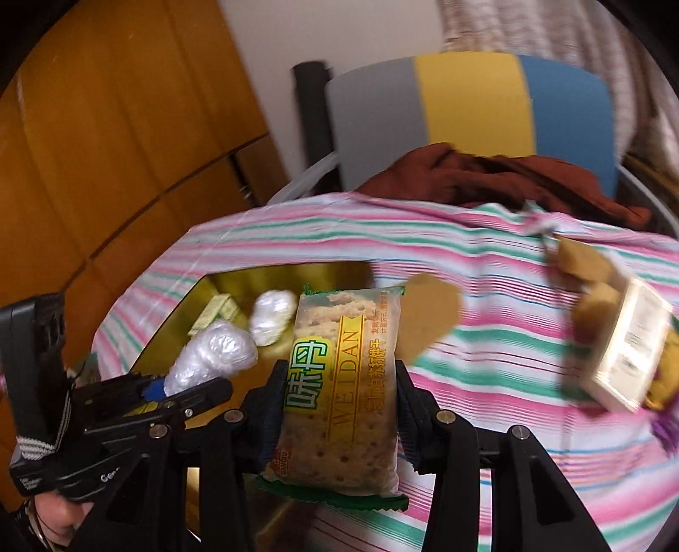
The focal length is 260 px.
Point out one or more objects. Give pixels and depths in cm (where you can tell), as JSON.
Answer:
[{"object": "striped cloth", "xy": [487, 382], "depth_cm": 18.0}, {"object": "small white box", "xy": [624, 347]}, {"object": "cracker packet", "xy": [339, 390], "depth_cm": 9.9}, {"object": "tray", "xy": [169, 339], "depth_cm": 30.3}]

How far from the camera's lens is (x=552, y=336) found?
0.595ft

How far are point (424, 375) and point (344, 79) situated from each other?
1.07 metres

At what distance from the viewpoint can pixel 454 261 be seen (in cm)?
29.5

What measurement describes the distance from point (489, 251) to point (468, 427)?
28.3 cm

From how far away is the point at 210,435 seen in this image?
0.07 meters

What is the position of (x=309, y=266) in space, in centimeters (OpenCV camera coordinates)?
(-3.2, -3.5, 28.8)

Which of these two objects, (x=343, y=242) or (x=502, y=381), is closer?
(x=502, y=381)

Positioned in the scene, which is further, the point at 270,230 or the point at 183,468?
the point at 270,230

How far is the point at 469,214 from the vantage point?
0.33 meters

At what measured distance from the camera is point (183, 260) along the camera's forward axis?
0.58 metres

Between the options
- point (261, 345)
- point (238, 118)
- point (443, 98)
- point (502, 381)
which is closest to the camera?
point (502, 381)

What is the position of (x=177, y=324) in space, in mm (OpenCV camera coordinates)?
(-226, 38, 316)

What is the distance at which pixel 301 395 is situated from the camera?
100mm

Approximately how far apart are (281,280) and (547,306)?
30.8cm

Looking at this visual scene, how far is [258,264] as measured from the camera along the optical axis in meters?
0.43

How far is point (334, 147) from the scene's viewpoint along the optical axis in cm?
99.7

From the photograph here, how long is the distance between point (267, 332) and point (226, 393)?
121 millimetres
